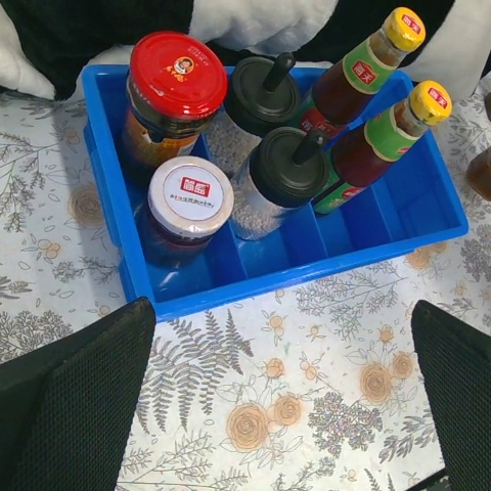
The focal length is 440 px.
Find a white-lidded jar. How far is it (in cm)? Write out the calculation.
Position in the image: (184, 215)
Edge pixels: (147, 196), (217, 231)
Size in pixels = √((217 - 147)² + (231 - 196)²) = 78 px
Actual size ≈ 5.4 cm
Distance = focal length × actual size / size in pixels = 440 × 5.4 / 78 = 30.5 cm
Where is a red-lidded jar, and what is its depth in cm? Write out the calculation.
Position in the image: (178, 81)
Edge pixels: (129, 105), (214, 113)
Size in pixels = √((214 - 129)² + (113 - 105)²) = 85 px
Actual size ≈ 5.8 cm
Distance = focal length × actual size / size in pixels = 440 × 5.8 / 85 = 30.0 cm
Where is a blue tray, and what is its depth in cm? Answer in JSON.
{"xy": [404, 215], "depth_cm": 52.8}
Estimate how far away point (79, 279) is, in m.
0.361
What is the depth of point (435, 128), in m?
0.630
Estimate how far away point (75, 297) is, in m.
0.356
